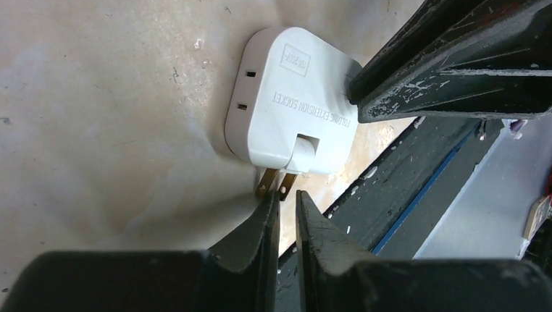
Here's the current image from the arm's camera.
Pixel <47, 232> is how far from the camera?
96 mm
From where this photo was taken, how far away is pixel <379, 214>?
222 mm
Judge whether pixel <396, 245> lies more than 120 mm away from the camera.
yes
What is the true 3D distance from pixel <181, 120> to pixel <450, 40>?
100 mm
Can you tell how far pixel <278, 19> is from the camera?
130 mm
Let me know the depth of pixel <450, 40>.
108 mm
Guess how far pixel <181, 120> is from the lens.
115 mm
Need depth of pixel <446, 33> from the camera.
110 mm
